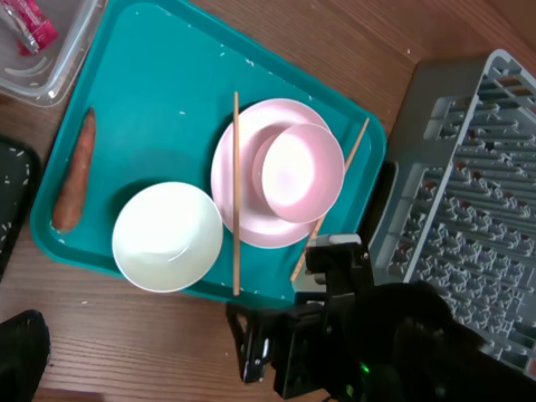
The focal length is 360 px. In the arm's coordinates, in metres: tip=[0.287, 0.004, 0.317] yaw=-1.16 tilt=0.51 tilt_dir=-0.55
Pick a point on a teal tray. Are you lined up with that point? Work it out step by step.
Teal tray: pixel (170, 63)
Spot straight below the gripper: (95, 186)
Error right in the image ≈ 0.084 m
Error up in the image ≈ 0.132 m
Image right, in the arm's axes = (cos(yaw), sin(yaw)) = (cos(-1.16), sin(-1.16)) = (0.399, -0.917)
Image up, in the arm's axes = (-sin(yaw), cos(yaw)) = (0.917, 0.399)
Move = error right × image right + error up × image up = 0.084 × (0.399, -0.917) + 0.132 × (0.917, 0.399) = (0.155, -0.024) m
Target = tip + move = (0.287, 0.004) + (0.155, -0.024) = (0.442, -0.020) m
Length of the move = √(0.155² + (-0.024)²) = 0.157 m
Lined up (within 0.02 m)? 0.157 ≥ 0.02, so no
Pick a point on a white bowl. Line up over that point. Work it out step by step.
White bowl: pixel (168, 235)
Spot straight below the gripper: (95, 186)
Error right in the image ≈ 0.073 m
Error up in the image ≈ -0.056 m
Image right, in the arm's axes = (cos(yaw), sin(yaw)) = (cos(-1.16), sin(-1.16)) = (0.399, -0.917)
Image up, in the arm's axes = (-sin(yaw), cos(yaw)) = (0.917, 0.399)
Move = error right × image right + error up × image up = 0.073 × (0.399, -0.917) + (-0.056) × (0.917, 0.399) = (-0.022, -0.089) m
Target = tip + move = (0.287, 0.004) + (-0.022, -0.089) = (0.265, -0.085) m
Length of the move = √((-0.022)² + (-0.089)²) = 0.092 m
Lined up before the move (within 0.02 m)? 0.092 ≥ 0.02, so no
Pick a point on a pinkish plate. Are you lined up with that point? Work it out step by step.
Pinkish plate: pixel (274, 115)
Spot straight below the gripper: (95, 186)
Error right in the image ≈ 0.209 m
Error up in the image ≈ 0.080 m
Image right, in the arm's axes = (cos(yaw), sin(yaw)) = (cos(-1.16), sin(-1.16)) = (0.399, -0.917)
Image up, in the arm's axes = (-sin(yaw), cos(yaw)) = (0.917, 0.399)
Move = error right × image right + error up × image up = 0.209 × (0.399, -0.917) + 0.080 × (0.917, 0.399) = (0.157, -0.160) m
Target = tip + move = (0.287, 0.004) + (0.157, -0.160) = (0.444, -0.156) m
Length of the move = √(0.157² + (-0.160)²) = 0.224 m
Lined up (within 0.02 m)? 0.224 ≥ 0.02, so no
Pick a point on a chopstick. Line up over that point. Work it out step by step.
Chopstick: pixel (318, 222)
Spot straight below the gripper: (95, 186)
Error right in the image ≈ 0.276 m
Error up in the image ≈ -0.058 m
Image right, in the arm's axes = (cos(yaw), sin(yaw)) = (cos(-1.16), sin(-1.16)) = (0.399, -0.917)
Image up, in the arm's axes = (-sin(yaw), cos(yaw)) = (0.917, 0.399)
Move = error right × image right + error up × image up = 0.276 × (0.399, -0.917) + (-0.058) × (0.917, 0.399) = (0.057, -0.276) m
Target = tip + move = (0.287, 0.004) + (0.057, -0.276) = (0.344, -0.272) m
Length of the move = √(0.057² + (-0.276)²) = 0.282 m
Lined up before the move (within 0.02 m)? 0.282 ≥ 0.02, so no
